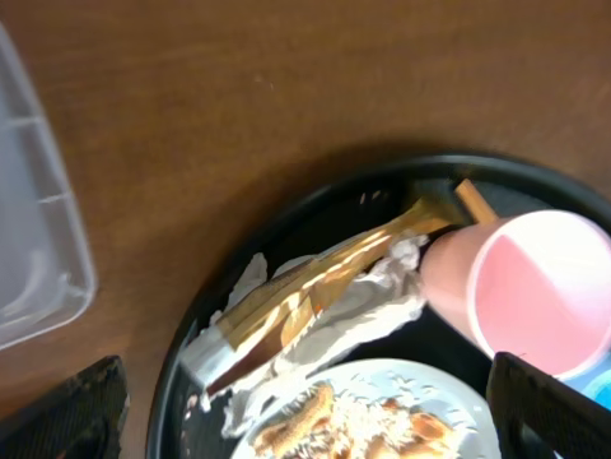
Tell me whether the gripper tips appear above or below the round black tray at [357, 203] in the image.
The gripper tips appear below the round black tray at [357, 203] in the image.
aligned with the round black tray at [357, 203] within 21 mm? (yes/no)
No
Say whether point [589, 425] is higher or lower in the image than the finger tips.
In the image, point [589, 425] appears lower than the finger tips.
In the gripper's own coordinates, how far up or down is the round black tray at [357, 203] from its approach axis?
Go 26 mm down.
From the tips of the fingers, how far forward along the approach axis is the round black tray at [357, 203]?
Around 169 mm to go.
